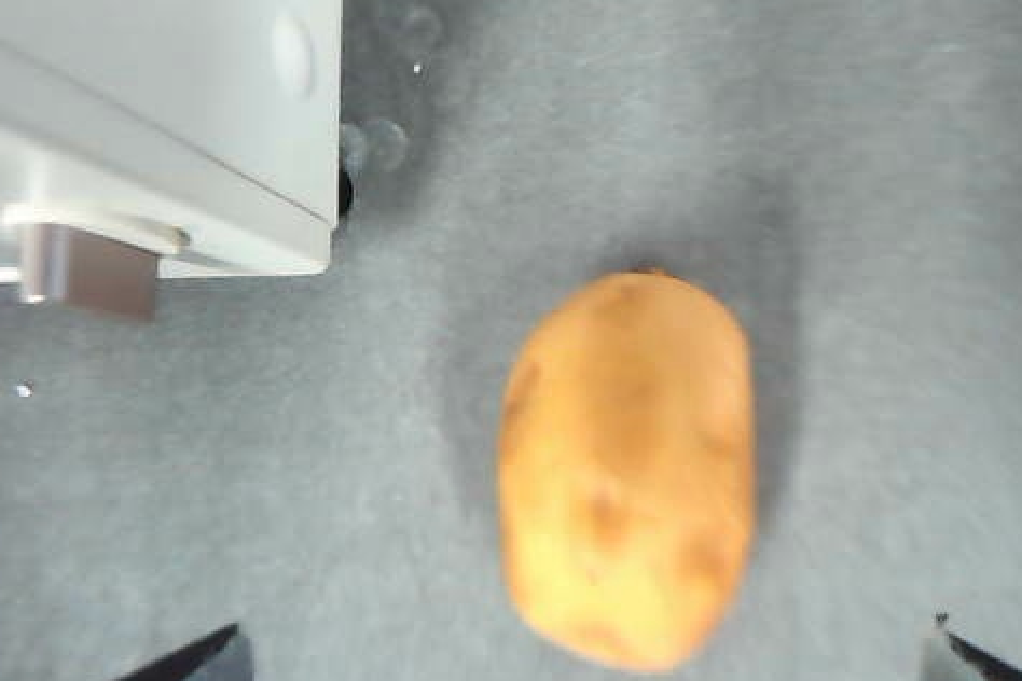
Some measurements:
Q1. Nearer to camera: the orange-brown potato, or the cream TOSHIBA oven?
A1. cream TOSHIBA oven

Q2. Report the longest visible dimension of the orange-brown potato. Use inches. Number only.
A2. 3.7

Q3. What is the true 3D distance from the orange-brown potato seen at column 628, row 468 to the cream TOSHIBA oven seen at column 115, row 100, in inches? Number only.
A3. 4.8

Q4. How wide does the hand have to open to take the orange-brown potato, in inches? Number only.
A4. 2.4

